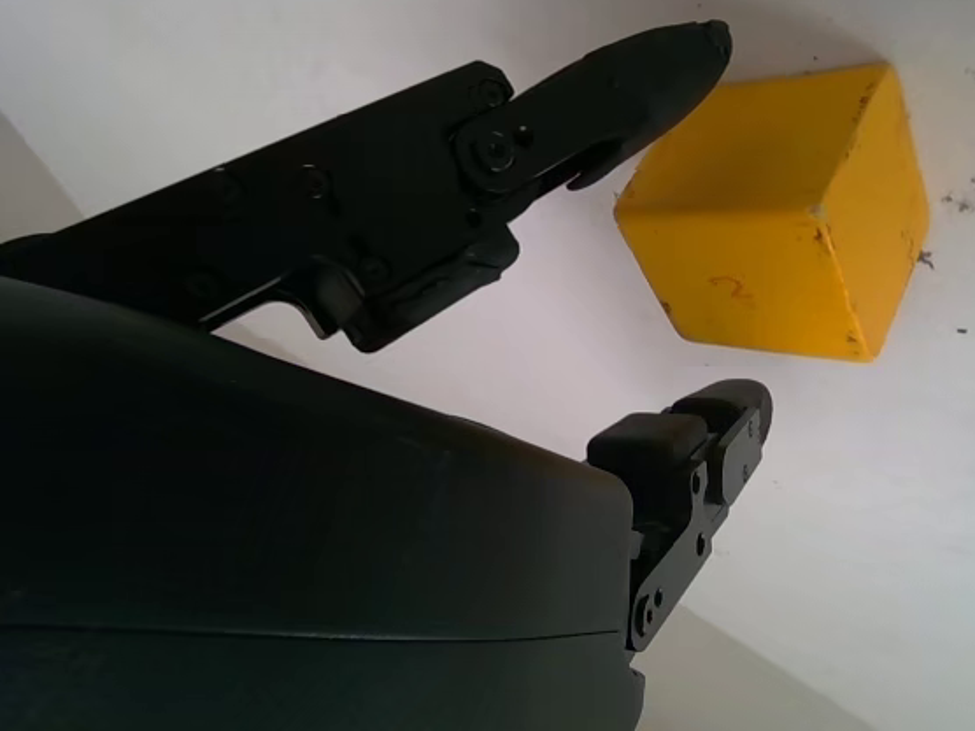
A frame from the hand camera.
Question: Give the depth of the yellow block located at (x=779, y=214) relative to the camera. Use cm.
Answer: approximately 12.7 cm

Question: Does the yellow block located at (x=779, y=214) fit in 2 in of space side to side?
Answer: no

